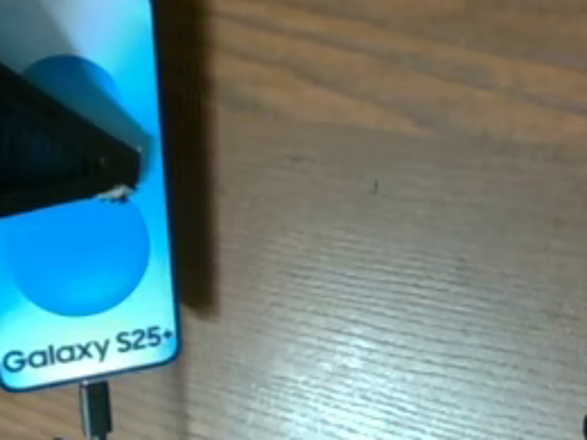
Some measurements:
(1) I'd like the distance from the camera to pixel [369, 116]. Measure in cm.
Solution: 30.1 cm
(2) Distance of pixel [369, 116] relative to pixel [339, 434], in cm?
Solution: 13.9 cm
(3) What's the distance from my viewpoint to pixel [339, 434], in cm?
Solution: 32.1 cm
